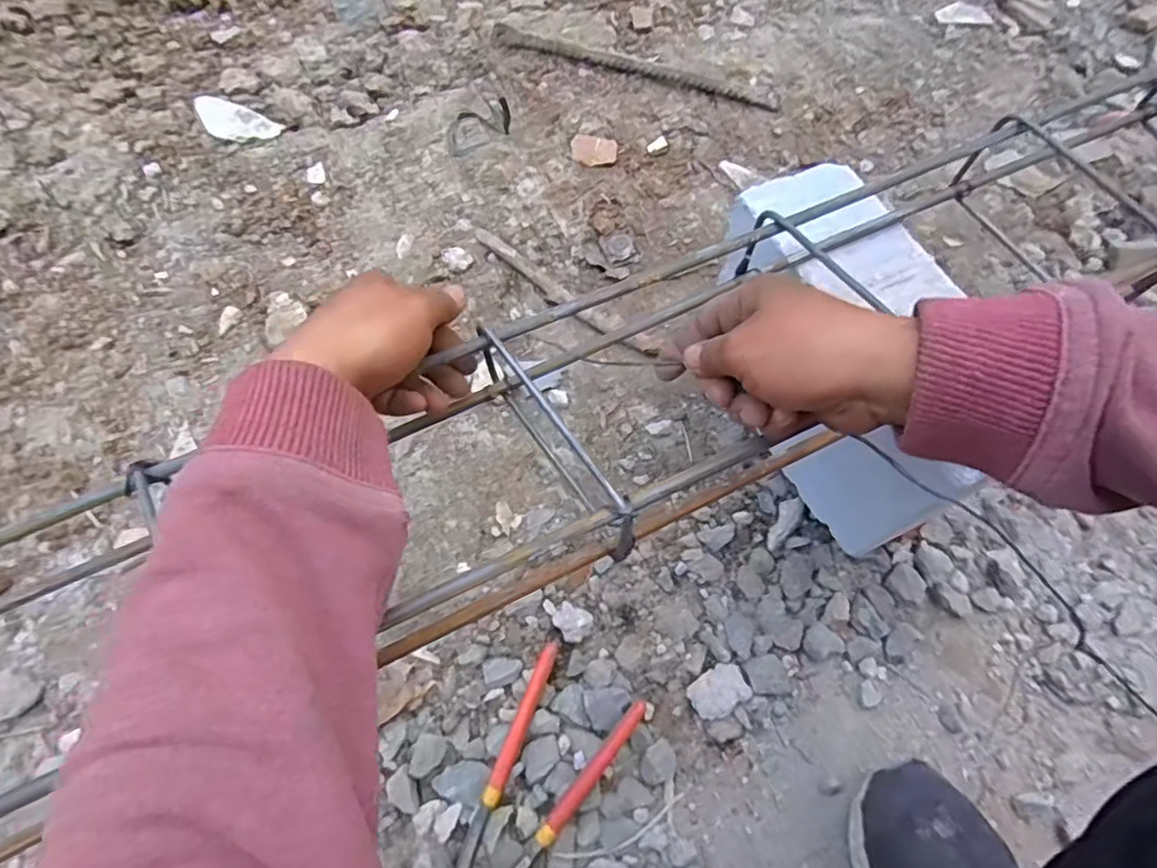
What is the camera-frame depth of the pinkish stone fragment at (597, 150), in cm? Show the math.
Opposite edges: (570, 148), (617, 156)
Physical size across the line of sight ≈ 5.6 cm
Size in pixels = √((617 - 570)² + (156 - 148)²) = 48 px
Focal length ≈ 630 px
Distance from the camera = focal length · physical size / size in pixels = 630 · 5.6 / 48 = 73.5 cm
